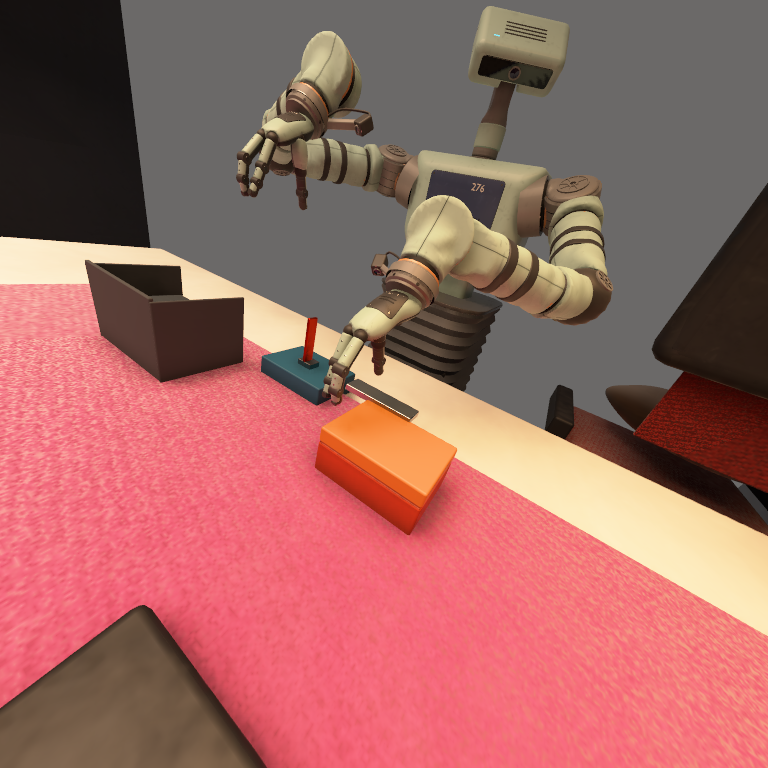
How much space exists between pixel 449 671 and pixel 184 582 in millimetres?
217

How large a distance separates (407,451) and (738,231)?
0.773m

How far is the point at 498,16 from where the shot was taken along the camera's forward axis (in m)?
0.560

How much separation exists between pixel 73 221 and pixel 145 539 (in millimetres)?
4685

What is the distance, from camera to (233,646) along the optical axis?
20.4 centimetres

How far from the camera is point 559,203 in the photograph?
0.605 metres

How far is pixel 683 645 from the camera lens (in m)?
0.281

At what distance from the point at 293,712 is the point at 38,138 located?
481.0 cm

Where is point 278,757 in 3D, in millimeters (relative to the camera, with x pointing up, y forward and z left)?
(-216, 168, 61)

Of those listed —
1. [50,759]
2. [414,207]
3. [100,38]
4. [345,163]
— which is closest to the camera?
[50,759]

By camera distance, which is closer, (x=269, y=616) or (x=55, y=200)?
(x=269, y=616)

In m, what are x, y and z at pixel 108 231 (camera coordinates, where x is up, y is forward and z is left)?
(1.789, 3.403, 3.232)

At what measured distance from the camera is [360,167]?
0.741 metres

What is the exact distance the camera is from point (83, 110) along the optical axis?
2.882m

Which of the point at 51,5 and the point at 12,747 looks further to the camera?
the point at 51,5

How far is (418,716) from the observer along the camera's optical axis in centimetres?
19.6

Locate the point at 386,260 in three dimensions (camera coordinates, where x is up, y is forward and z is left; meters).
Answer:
(0.171, 0.401, -0.003)

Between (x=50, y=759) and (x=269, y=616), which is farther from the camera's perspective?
(x=269, y=616)

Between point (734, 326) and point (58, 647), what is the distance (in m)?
1.010

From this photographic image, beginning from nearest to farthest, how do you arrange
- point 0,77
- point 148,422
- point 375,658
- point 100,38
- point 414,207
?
point 375,658 → point 148,422 → point 414,207 → point 0,77 → point 100,38

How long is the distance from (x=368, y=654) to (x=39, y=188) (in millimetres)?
4801

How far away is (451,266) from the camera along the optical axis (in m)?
0.337

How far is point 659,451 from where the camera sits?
1.053 metres
